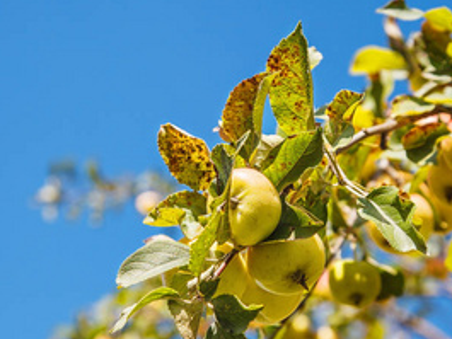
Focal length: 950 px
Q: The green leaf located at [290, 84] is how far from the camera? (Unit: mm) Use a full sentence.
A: The green leaf located at [290, 84] lies at roughly 606 millimetres from the camera.
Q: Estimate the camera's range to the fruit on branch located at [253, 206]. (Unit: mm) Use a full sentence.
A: From the lens, the fruit on branch located at [253, 206] is about 535 millimetres away.
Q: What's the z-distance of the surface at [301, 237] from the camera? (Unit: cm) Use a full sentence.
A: The surface at [301, 237] appears at a camera distance of 54.6 centimetres.
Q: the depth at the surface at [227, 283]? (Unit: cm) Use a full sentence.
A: From where the picture was taken, the surface at [227, 283] is about 57.1 centimetres away.
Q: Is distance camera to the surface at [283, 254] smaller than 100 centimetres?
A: yes
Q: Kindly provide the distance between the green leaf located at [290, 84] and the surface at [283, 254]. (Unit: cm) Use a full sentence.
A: The green leaf located at [290, 84] and the surface at [283, 254] sit about 11.7 centimetres from each other.
